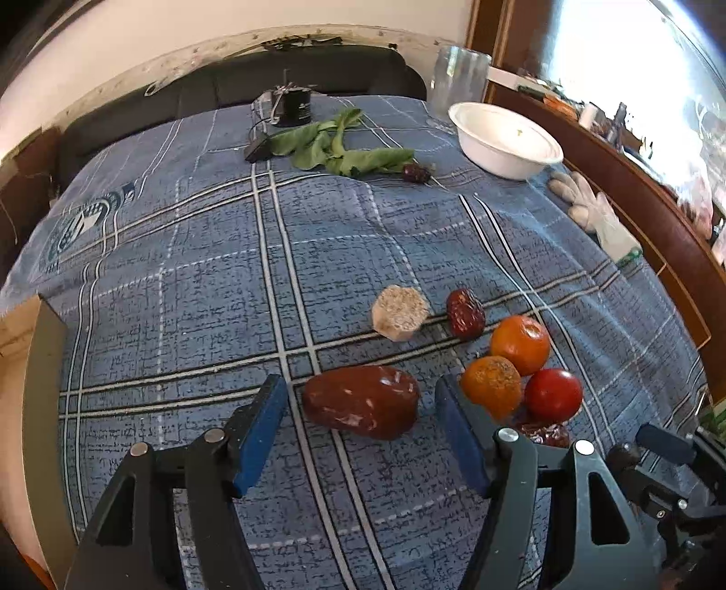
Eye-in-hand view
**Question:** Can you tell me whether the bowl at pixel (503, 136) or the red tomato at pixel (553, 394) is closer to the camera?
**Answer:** the red tomato

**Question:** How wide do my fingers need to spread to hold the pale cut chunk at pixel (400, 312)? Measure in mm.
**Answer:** 26 mm

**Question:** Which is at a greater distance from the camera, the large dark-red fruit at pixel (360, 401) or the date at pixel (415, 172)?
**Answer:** the date

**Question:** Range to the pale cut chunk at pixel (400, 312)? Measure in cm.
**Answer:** 13.3 cm

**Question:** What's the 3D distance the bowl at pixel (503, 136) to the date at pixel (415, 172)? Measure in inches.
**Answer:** 7.7 in

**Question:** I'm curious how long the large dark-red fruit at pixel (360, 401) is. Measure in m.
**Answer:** 0.046 m

